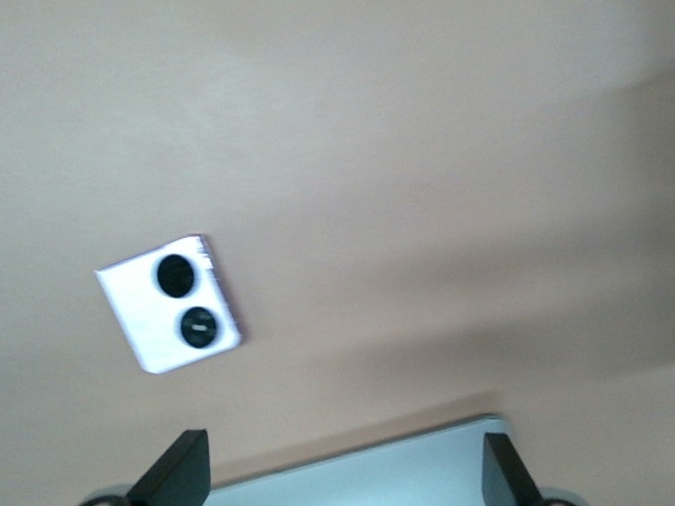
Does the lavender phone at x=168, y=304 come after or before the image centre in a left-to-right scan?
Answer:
before
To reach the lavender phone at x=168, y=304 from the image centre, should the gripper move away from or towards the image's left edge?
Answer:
towards
